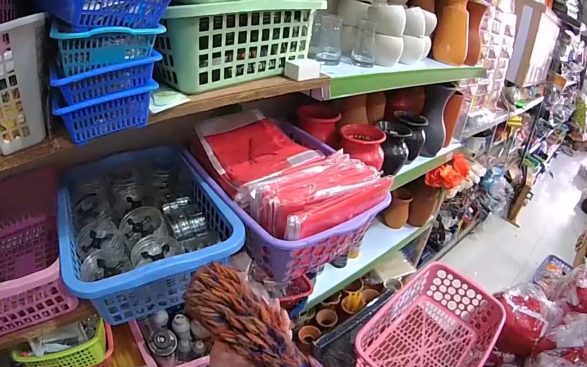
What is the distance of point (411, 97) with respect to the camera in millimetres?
1107

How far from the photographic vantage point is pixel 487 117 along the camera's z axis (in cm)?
139.9

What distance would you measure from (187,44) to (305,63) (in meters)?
0.216

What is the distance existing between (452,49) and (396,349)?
0.961 meters

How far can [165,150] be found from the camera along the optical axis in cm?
71.1

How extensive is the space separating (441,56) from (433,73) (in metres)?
0.136

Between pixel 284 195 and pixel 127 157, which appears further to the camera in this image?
pixel 127 157

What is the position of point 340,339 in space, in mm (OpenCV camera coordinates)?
(191, 615, 1207)

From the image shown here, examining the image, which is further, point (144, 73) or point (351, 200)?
point (351, 200)

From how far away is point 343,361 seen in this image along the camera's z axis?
1.252m

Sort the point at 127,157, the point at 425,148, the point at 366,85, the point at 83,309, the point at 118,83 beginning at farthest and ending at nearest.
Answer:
the point at 425,148 → the point at 366,85 → the point at 127,157 → the point at 83,309 → the point at 118,83

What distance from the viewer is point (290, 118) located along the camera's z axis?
1117 millimetres

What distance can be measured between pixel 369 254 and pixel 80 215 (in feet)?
3.445

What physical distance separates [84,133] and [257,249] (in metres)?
0.379

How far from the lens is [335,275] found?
116.5 centimetres

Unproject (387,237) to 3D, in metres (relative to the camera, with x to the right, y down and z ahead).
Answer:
(0.415, 0.232, 1.404)

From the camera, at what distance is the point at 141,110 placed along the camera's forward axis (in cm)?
36.9

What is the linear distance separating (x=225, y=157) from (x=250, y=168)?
2.73 inches

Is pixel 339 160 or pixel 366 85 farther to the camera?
pixel 366 85

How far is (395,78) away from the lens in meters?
0.888

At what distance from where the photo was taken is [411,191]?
134.0 centimetres

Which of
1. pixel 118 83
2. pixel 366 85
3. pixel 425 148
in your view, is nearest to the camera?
pixel 118 83

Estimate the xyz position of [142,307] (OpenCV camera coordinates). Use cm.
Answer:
(-25.9, 21.5, 50.4)
